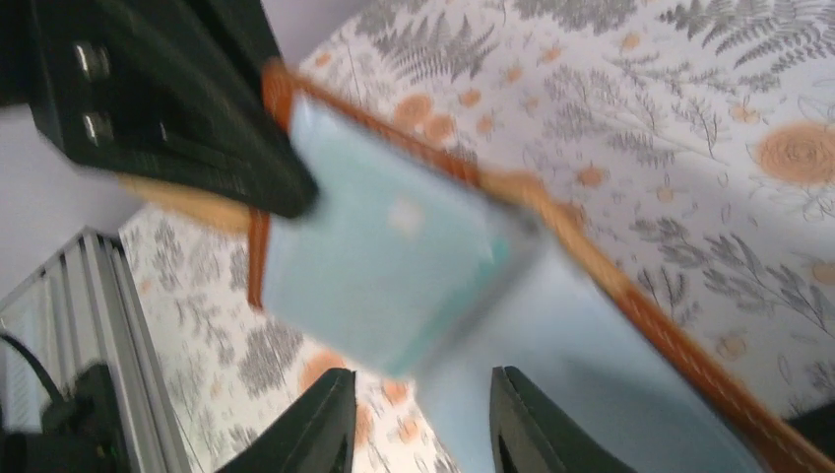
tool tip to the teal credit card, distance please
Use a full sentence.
The teal credit card lies roughly 39 mm from the fingertips.
